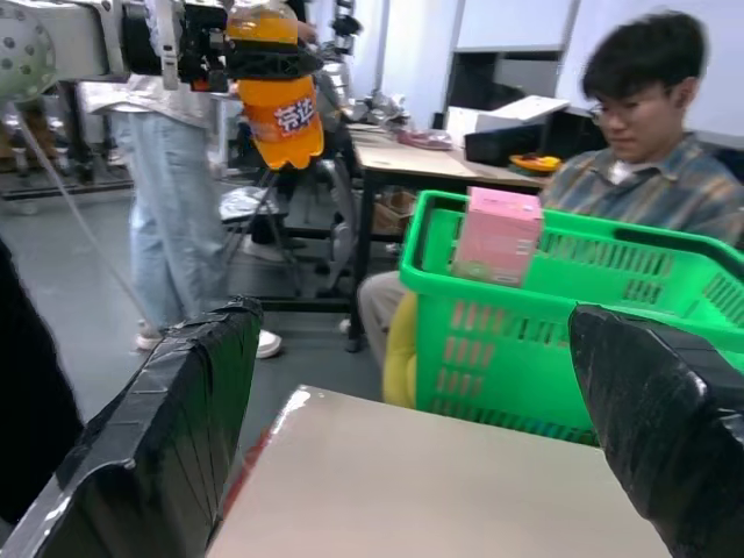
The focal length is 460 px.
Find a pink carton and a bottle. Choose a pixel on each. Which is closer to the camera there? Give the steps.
Pink carton: pixel (502, 223), depth ≈ 45.9 cm
Bottle: pixel (280, 111), depth ≈ 36.2 cm
Compare the depths: 36.2 < 45.9
Answer: bottle
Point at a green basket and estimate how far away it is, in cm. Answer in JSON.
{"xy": [494, 366], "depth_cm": 50.3}
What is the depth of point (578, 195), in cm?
109.4
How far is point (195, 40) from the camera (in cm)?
31.6
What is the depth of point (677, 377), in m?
0.067
